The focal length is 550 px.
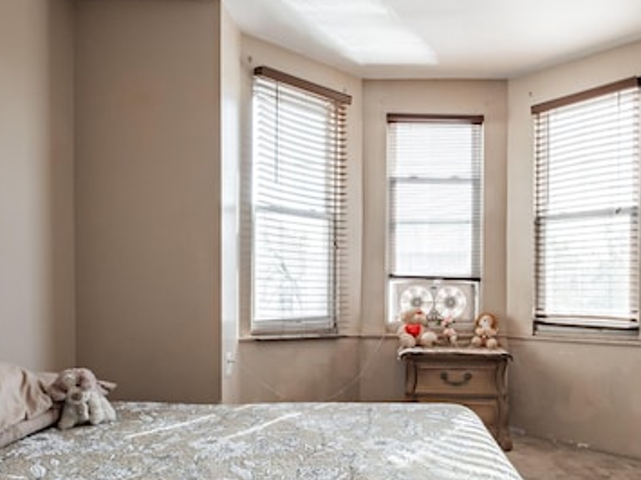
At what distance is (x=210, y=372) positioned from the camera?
121 inches

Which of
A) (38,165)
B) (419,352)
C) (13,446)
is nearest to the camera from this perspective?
(13,446)

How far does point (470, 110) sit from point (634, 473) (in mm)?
2704

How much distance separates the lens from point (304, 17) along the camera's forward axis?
131 inches

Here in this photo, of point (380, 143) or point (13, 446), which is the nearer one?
point (13, 446)

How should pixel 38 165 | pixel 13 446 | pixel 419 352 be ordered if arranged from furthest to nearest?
pixel 419 352, pixel 38 165, pixel 13 446

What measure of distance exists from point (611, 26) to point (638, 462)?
2.66 meters

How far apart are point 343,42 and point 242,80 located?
68cm

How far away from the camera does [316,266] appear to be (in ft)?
12.6

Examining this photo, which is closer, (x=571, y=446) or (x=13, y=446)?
(x=13, y=446)

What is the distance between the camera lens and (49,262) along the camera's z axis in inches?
117

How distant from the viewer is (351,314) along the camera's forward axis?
3.94m

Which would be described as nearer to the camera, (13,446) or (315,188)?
(13,446)

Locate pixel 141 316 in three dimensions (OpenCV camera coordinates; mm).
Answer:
(-965, 432, 3118)

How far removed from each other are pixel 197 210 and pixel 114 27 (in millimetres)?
1088

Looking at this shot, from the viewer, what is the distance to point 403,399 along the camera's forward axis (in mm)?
3796

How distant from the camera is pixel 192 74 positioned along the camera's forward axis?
321 centimetres

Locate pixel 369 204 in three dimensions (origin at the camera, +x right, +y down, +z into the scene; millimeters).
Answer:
(377, -251, 4067)

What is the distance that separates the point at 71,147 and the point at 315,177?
148 cm

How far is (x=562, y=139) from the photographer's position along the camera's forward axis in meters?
3.76

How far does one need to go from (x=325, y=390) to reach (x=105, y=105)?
2214mm

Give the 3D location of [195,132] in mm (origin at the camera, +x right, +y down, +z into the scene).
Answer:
(-665, -579, 3184)

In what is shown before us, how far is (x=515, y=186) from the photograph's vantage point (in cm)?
394
